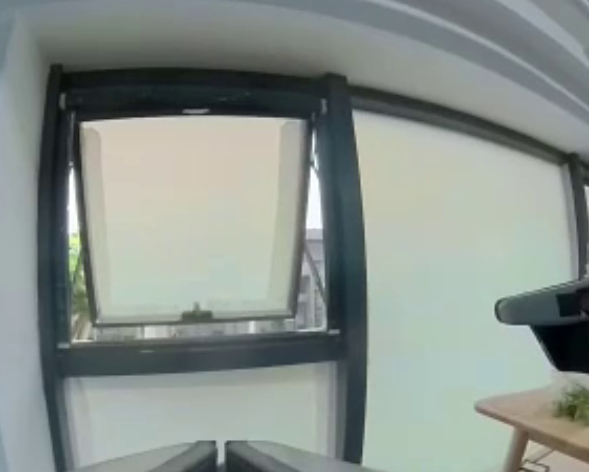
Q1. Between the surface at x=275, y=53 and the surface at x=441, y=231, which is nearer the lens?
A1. surface at x=275, y=53

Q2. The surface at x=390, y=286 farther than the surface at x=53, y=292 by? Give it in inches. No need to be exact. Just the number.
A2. 17

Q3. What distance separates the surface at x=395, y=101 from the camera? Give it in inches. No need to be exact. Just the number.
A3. 47

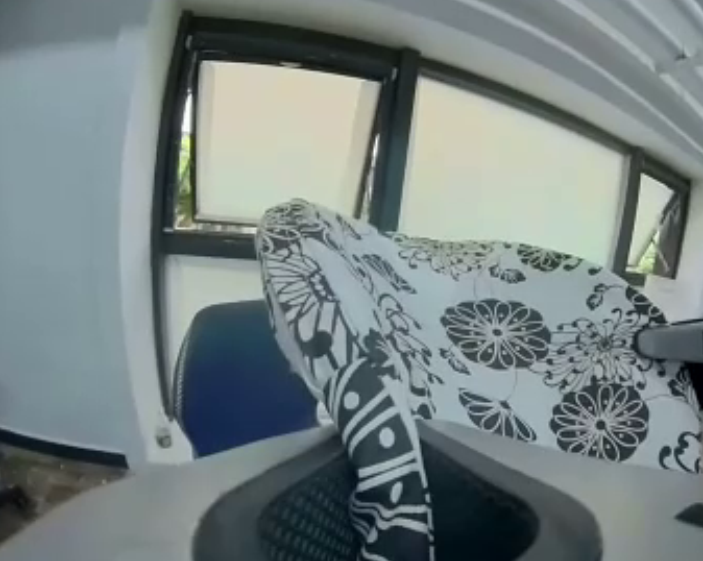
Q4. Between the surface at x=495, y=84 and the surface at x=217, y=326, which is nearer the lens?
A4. surface at x=217, y=326

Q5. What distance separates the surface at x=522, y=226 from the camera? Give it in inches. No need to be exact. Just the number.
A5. 55

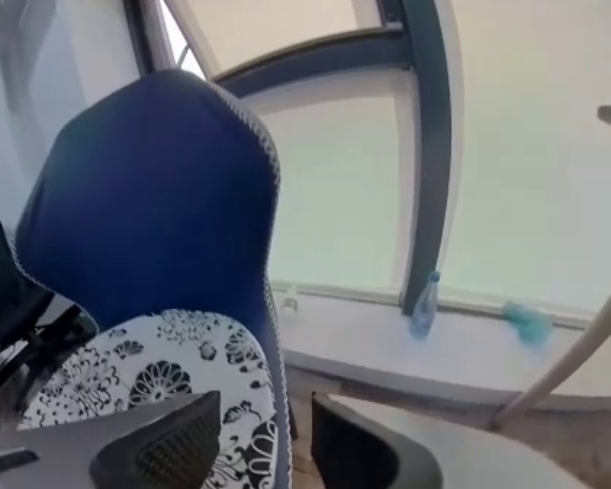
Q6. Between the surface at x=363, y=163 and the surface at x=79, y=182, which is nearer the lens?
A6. surface at x=79, y=182

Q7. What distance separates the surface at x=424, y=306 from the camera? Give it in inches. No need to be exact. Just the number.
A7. 23

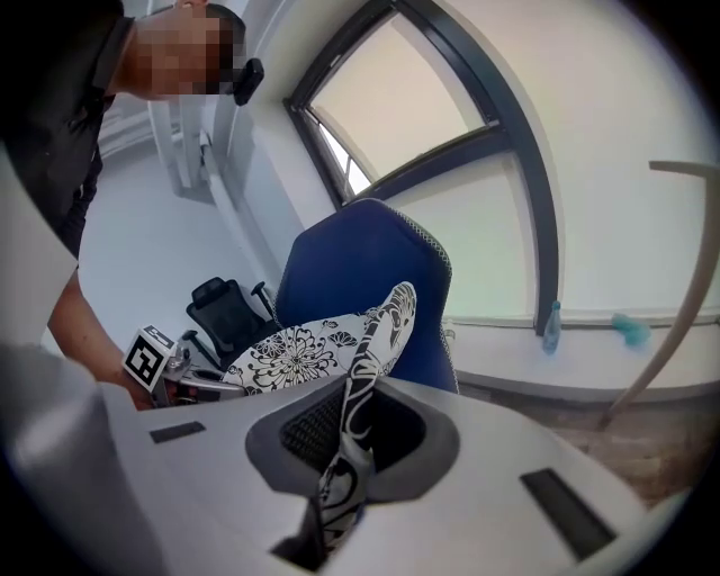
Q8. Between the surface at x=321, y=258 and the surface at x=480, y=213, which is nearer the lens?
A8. surface at x=321, y=258

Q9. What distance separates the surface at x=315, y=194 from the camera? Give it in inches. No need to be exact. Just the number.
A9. 34

